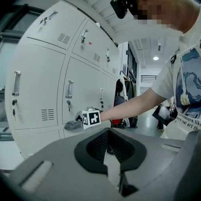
Which of these is closer to the viewer: the spot at pixel column 151, row 52 or the spot at pixel column 81, row 84?
=> In the depth comparison of the spot at pixel column 151, row 52 and the spot at pixel column 81, row 84, the closer one is the spot at pixel column 81, row 84.
How much distance separates the camera from the spot at pixel column 139, row 67?
=> The camera is separated from the spot at pixel column 139, row 67 by 4.69 meters.
is the spot at pixel column 135, row 124 more distant from the lens than the spot at pixel column 92, row 58
=> Yes
What's the distance between the spot at pixel column 135, row 124 and the spot at pixel column 82, row 57?
=> Measured in 3D, the distance from the spot at pixel column 135, row 124 to the spot at pixel column 82, row 57 is 1.88 meters.
Which one's further back, the spot at pixel column 140, row 49 or the spot at pixel column 82, row 57?
=> Measured from the camera, the farther of the spot at pixel column 140, row 49 and the spot at pixel column 82, row 57 is the spot at pixel column 140, row 49.
I want to know how far the spot at pixel column 151, row 52 is from the spot at pixel column 81, row 84.
=> The distance of the spot at pixel column 151, row 52 from the spot at pixel column 81, row 84 is about 6.33 meters.
